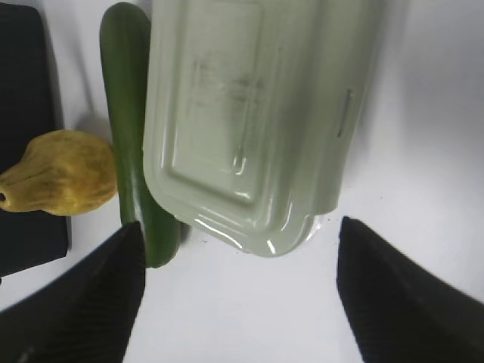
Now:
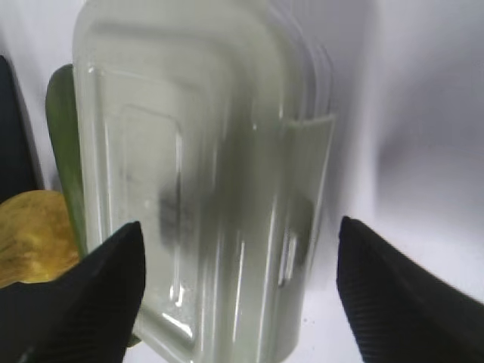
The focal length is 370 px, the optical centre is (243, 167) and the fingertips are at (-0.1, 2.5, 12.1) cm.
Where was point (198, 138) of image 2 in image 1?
[283, 14]
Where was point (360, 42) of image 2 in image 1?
out of view
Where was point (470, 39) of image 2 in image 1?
out of view
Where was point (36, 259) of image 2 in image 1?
[69, 186]
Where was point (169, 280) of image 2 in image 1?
[232, 152]
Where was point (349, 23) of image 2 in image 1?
out of view
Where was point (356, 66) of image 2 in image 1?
out of view
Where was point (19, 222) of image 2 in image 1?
[54, 152]
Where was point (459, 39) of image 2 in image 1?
out of view
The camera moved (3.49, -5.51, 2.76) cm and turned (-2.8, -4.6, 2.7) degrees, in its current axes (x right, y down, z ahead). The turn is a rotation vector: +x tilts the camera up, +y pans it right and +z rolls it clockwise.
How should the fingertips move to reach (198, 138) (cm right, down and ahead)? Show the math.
Match in image 1: (283, 14)
Lens distortion: small
Without the rotation = (283, 14) rotated by (2.8, 4.6, -2.7) degrees = (307, -12)
Shift in y = -12 − 138 = -150 px
Pixels from centre = -12 − 167 = -179 px
Depth = (focal length × move down − pixels from centre × move ahead) / shift = (370 × (-5.51) − (-179) × 2.76) / (-150) = (-2038.7 − (-494.04)) / (-150) = -1544.66 / (-150) = 10.3 cm
Right of the camera = (x − centre x) × depth / focal length = (198 − 243) × 10.3 / 370 = -1.3 cm
Down from the camera = (y − centre y) × depth / focal length = (138 − 167) × 10.3 / 370 = -0.8 cm
Offset = (right, down, depth) − fingertips = (-1.3, -0.8, 10.3) − (-0.1, 2.5, 12.1) = (-1.2, -3.3, -1.8) cm
Is that point where the fingertips would close? no
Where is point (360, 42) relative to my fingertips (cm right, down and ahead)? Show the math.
Match in image 1: out of view, so can't triangulate
Estimated depth ≈ 13.6 cm
Right of the camera = (x − centre x) × depth / focal length = (360 − 243) × 13.6 / 370 = 4.3 cm
Down from the camera = (y − centre y) × depth / focal length = (42 − 167) × 13.6 / 370 = -4.6 cm
Offset = (right, down, depth) − fingertips = (4.3, -4.6, 13.6) − (-0.1, 2.5, 12.1) = (4.4, -7.1, 1.5) cm
Is that point where the fingertips would close? no
